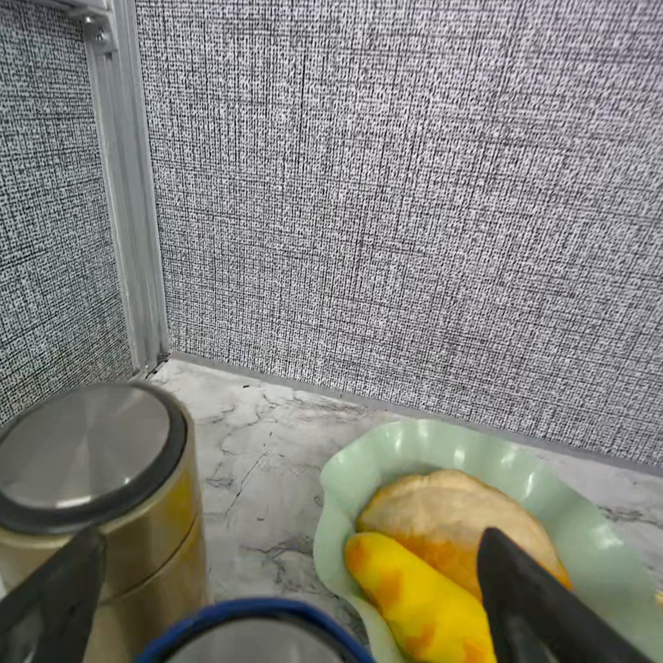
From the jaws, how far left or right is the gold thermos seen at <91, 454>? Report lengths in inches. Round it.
About 2 in to the left, I think.
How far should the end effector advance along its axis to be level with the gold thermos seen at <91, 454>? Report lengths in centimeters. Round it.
2 cm or so.
